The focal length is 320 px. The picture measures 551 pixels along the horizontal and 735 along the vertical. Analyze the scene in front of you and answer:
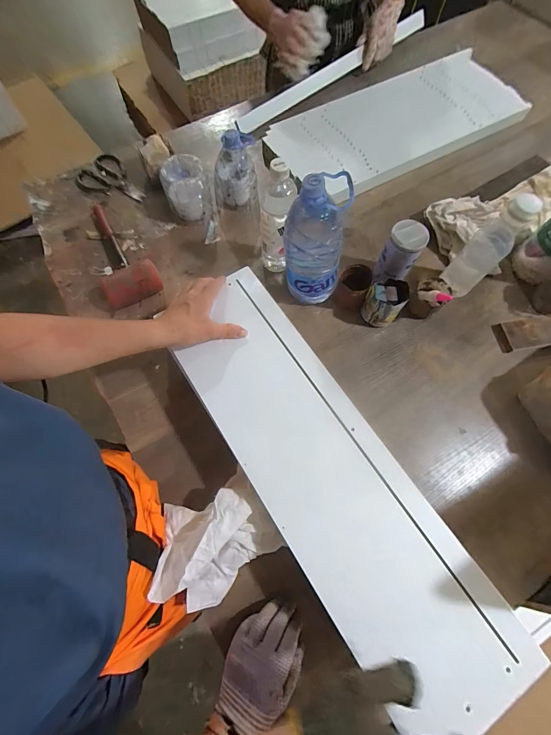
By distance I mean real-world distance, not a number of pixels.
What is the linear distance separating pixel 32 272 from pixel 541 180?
199.4 cm

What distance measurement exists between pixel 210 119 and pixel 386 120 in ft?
1.49

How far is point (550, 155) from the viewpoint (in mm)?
839

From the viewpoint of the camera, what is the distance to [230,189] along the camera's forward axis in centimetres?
68.2

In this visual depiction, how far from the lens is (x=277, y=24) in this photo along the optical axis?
0.79 meters

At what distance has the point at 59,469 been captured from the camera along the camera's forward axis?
0.964ft

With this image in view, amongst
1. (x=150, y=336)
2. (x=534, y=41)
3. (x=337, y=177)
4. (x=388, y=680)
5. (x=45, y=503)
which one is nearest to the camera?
(x=45, y=503)

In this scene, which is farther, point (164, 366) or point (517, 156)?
point (517, 156)

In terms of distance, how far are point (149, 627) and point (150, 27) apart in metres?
2.10

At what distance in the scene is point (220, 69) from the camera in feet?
4.92

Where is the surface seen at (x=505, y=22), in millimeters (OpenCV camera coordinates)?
(724, -1086, 1011)

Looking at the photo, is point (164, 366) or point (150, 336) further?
point (164, 366)

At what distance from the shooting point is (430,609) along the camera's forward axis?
388 millimetres

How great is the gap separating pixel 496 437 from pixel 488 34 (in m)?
1.25

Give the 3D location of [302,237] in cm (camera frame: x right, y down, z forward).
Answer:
(4.5, -21.8, 53.2)

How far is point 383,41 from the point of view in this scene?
34.47 inches

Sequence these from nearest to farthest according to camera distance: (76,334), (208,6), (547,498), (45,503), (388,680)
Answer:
(45,503)
(388,680)
(76,334)
(547,498)
(208,6)

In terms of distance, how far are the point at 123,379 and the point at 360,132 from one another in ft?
2.72

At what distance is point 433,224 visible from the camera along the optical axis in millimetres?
708

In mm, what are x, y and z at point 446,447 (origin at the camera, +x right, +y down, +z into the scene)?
(299, 141, 560)

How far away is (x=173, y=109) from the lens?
5.703 ft

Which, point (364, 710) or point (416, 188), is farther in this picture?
point (416, 188)

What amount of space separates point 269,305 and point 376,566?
416 millimetres
